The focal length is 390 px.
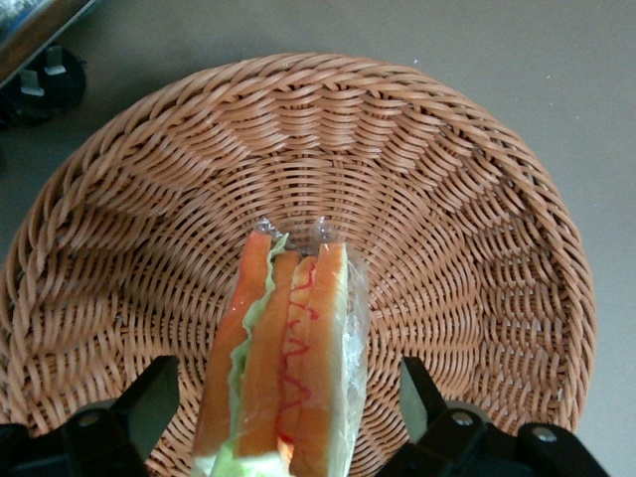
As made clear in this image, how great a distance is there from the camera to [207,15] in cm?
20.8

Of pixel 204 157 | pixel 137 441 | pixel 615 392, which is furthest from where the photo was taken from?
pixel 615 392

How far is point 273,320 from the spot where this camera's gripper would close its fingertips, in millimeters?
28

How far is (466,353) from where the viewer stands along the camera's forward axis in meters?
0.240

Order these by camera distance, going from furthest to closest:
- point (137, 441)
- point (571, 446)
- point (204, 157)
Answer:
point (204, 157)
point (137, 441)
point (571, 446)

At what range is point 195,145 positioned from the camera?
0.185m

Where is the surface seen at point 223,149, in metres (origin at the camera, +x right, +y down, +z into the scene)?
(-0.049, -0.048, 0.195)

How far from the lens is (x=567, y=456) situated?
9.0 cm

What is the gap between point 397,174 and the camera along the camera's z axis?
0.223m

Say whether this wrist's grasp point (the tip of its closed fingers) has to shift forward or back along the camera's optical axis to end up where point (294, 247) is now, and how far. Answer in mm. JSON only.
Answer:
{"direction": "forward", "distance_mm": 53}

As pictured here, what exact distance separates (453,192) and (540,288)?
0.230ft

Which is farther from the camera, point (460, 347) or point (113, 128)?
point (460, 347)

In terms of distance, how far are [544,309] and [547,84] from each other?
0.463 ft

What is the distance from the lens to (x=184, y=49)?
0.208 meters

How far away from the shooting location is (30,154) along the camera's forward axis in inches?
8.03

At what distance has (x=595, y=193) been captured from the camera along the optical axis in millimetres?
256

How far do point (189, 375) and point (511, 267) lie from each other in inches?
7.61

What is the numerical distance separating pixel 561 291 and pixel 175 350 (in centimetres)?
21.1

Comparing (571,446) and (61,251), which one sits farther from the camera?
(61,251)

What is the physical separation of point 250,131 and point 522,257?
0.524 feet

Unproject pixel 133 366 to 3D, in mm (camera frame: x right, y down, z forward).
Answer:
(-104, 68, 213)

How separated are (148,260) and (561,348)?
22.8 cm

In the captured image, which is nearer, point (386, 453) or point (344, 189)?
point (344, 189)

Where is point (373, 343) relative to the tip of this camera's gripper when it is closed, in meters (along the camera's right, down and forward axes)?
(0.043, 0.007, 0.065)

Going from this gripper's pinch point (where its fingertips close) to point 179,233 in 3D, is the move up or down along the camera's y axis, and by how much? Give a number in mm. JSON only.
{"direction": "up", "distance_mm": 58}

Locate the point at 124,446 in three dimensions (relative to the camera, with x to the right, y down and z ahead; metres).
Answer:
(-0.046, 0.048, 0.090)

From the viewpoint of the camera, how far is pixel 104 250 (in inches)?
7.42
